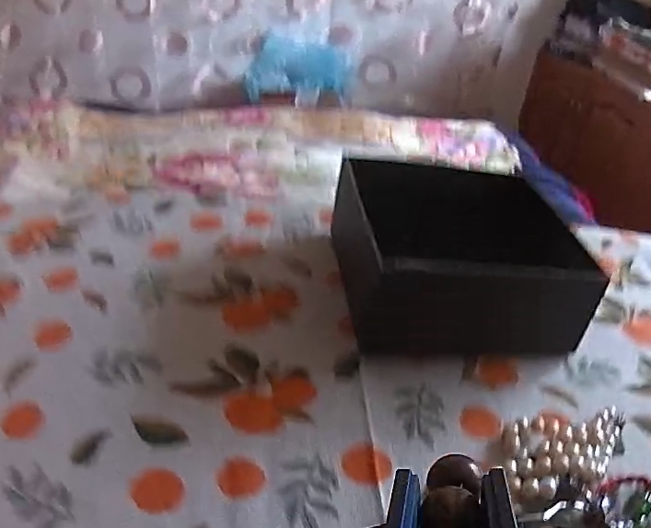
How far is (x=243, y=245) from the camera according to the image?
35.9 centimetres

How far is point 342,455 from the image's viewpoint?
0.229 m

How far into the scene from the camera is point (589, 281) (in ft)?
0.883

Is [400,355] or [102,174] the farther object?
[102,174]

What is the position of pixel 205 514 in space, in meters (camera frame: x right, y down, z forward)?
(-0.049, 0.092, 0.198)

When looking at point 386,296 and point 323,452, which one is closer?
point 323,452

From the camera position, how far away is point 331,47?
6.863ft

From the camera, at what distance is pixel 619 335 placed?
0.325 meters

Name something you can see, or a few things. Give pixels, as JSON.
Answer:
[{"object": "brown wooden bead bracelet", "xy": [453, 522]}]

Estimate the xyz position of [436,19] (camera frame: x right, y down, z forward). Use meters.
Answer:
(0.388, -0.970, 2.055)

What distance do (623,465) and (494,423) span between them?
70 millimetres

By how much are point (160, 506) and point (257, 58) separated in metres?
2.065

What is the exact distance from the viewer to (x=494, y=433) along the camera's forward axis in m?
0.246

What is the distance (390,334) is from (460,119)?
2.180 m

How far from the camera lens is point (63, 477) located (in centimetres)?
20.2

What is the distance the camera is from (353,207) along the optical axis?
31.6 centimetres

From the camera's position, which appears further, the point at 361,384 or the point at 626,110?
the point at 626,110

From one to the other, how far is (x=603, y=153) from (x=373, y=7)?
40.16 inches
